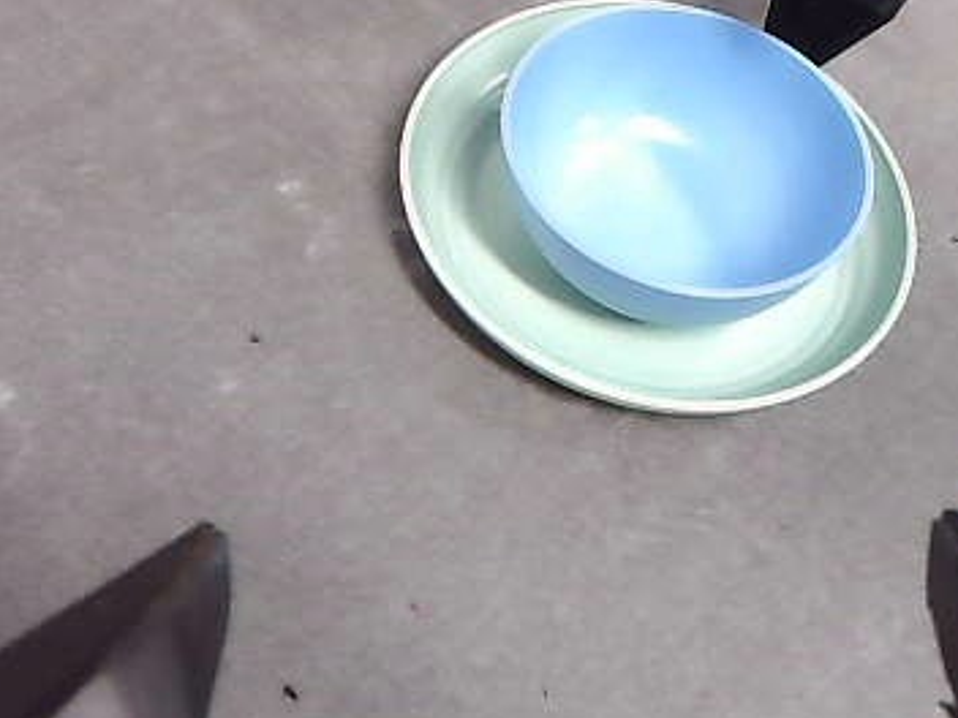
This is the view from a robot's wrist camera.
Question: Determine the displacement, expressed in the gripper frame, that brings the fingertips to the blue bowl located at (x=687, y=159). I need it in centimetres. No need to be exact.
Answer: Right by 4 centimetres, down by 7 centimetres, forward by 38 centimetres.

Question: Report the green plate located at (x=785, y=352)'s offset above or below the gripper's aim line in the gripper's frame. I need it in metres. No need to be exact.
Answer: Down by 0.13 metres.

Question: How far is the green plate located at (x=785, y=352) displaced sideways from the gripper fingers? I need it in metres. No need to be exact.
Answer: Right by 0.08 metres.

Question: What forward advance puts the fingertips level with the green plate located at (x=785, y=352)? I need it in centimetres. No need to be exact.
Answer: 32 centimetres.

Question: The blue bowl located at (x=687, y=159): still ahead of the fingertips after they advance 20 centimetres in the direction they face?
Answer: Yes.

